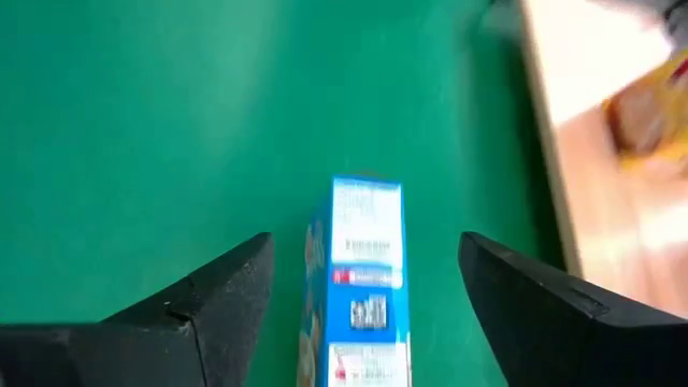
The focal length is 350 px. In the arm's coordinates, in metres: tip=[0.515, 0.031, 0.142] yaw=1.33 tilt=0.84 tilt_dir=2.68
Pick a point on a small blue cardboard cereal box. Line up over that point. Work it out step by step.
Small blue cardboard cereal box: at (355, 337)
Where the gripper would land: (333, 285)
Gap right in the picture: about 0.010 m
Gap up in the picture: about -0.021 m
Picture right, in the arm's axes = (cos(yaw), sin(yaw)) = (cos(1.33), sin(1.33)) = (0.238, 0.971)
Picture up, in the arm's axes = (-sin(yaw), cos(yaw)) = (-0.971, 0.238)
Move = gap right * picture right + gap up * picture up = 0.010 * (0.238, 0.971) + (-0.021) * (-0.971, 0.238) = (0.023, 0.005) m
Target = tip + move = (0.515, 0.031) + (0.023, 0.005) = (0.538, 0.036) m
Length of the move = sqrt(0.023^2 + 0.005^2) = 0.024 m
Lined up already (within 0.02 m)? 0.024 >= 0.02, so no
